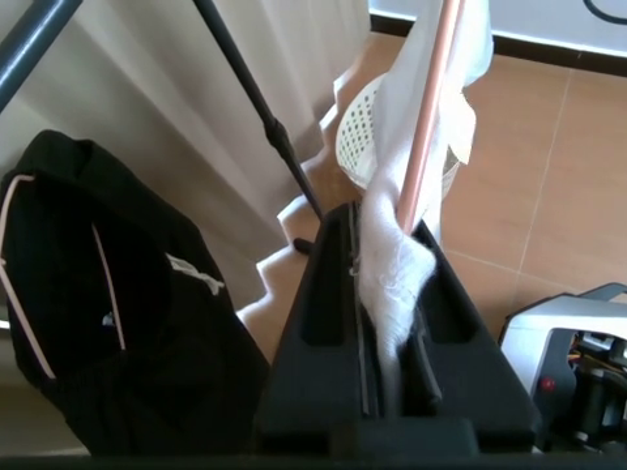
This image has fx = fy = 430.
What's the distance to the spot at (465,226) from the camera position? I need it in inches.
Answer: 53.9 in
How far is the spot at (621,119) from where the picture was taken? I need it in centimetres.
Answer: 133.7 cm
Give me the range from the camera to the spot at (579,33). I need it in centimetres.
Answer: 134.7 cm
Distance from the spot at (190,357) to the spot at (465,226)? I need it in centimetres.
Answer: 111.3 cm
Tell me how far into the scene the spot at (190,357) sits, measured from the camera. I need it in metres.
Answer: 0.471 m
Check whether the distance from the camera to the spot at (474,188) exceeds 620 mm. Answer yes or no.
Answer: yes
